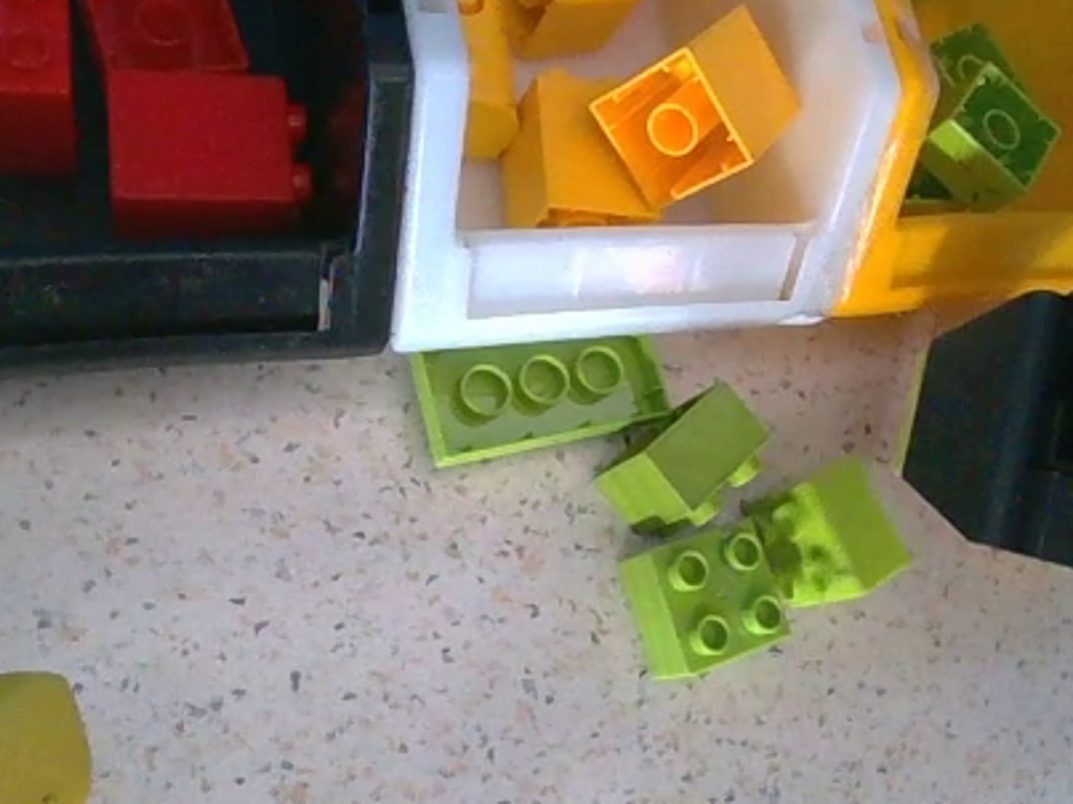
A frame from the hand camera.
When the green lego near (504, 400) and the yellow brick near (704, 113) are slid together sideways, which edge of the green lego near (504, 400) makes contact, right or left?
right
Suppose the picture is reflected across a vertical line. Would the green lego near (504, 400) then sit to the left or right of the yellow brick near (704, 113)?
right
After turning the picture upside down, would the yellow brick near (704, 113) end up nearer the top edge than the green lego near (504, 400)?
no
